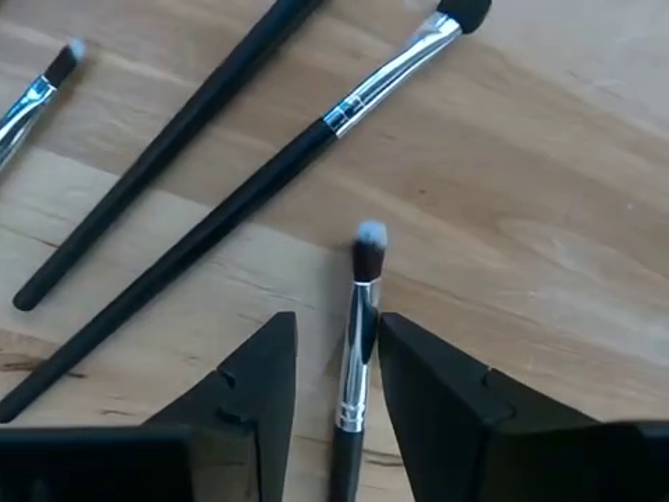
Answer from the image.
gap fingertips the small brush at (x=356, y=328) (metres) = 0.003
